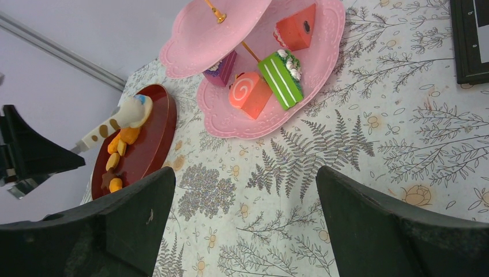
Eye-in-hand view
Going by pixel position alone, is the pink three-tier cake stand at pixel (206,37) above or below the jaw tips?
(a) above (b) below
(a) above
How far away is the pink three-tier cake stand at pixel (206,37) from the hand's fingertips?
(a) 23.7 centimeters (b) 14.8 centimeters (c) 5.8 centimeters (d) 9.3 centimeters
(a) 23.7 centimeters
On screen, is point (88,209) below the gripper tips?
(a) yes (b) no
(a) yes
